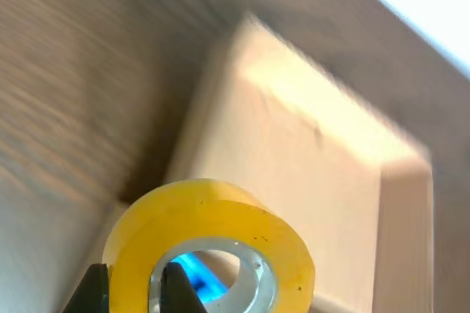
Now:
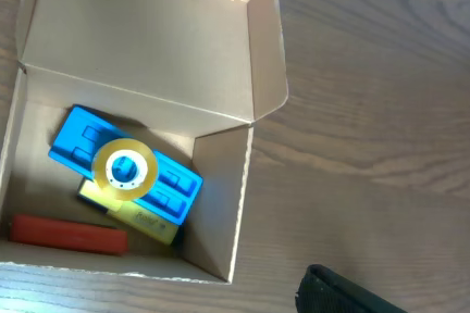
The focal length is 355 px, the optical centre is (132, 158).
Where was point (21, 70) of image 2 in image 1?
hidden
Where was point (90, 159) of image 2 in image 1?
hidden
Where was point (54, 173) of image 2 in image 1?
hidden
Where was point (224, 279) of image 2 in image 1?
out of view
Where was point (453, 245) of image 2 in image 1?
out of view
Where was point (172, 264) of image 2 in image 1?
out of view
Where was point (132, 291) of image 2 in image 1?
out of view
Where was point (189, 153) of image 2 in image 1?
hidden
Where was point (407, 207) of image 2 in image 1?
out of view
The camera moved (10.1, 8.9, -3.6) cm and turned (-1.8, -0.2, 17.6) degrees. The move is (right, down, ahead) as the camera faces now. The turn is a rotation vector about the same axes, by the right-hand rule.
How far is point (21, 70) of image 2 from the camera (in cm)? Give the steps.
Same point in image 1: hidden, so can't triangulate
Depth by eye ≈ 24.7 cm
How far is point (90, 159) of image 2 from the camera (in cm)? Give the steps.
Same point in image 1: hidden, so can't triangulate
Depth by eye ≈ 32.7 cm
